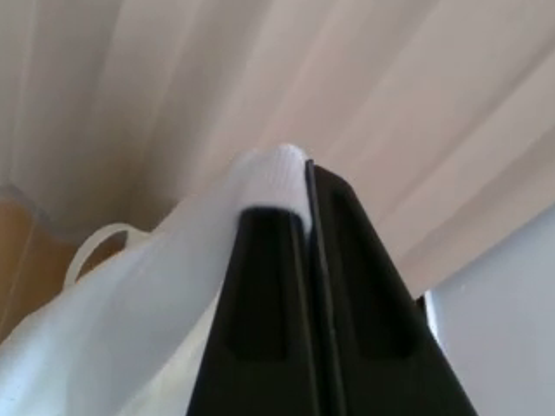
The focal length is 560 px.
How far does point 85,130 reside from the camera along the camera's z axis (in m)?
0.849

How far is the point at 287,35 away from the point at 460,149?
1.162 ft

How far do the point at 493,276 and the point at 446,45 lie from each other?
1.751 ft

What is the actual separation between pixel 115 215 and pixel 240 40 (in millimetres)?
524

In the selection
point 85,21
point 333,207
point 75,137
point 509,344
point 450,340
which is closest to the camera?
point 333,207

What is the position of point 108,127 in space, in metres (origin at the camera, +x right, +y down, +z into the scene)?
(-0.260, -0.124, 0.861)

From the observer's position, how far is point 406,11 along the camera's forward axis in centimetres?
70.4

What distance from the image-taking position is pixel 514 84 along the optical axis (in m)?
0.796

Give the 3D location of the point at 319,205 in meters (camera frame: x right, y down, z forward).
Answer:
(0.008, 0.000, 0.113)

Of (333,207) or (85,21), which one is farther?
(85,21)

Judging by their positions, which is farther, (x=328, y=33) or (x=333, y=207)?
(x=328, y=33)

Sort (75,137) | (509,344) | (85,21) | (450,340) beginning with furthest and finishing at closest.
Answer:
(450,340), (509,344), (75,137), (85,21)

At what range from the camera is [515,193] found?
0.984m

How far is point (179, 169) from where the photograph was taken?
3.060ft

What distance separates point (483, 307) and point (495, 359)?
0.105 m

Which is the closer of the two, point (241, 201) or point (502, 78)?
point (241, 201)

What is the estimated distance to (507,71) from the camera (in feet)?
2.552

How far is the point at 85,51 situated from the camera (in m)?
0.755

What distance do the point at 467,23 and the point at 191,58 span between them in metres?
0.367

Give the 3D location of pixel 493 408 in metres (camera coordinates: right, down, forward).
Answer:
(0.382, 0.356, 1.015)

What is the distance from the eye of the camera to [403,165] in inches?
37.20

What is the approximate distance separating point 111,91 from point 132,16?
0.445 ft

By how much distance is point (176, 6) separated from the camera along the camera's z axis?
28.34 inches
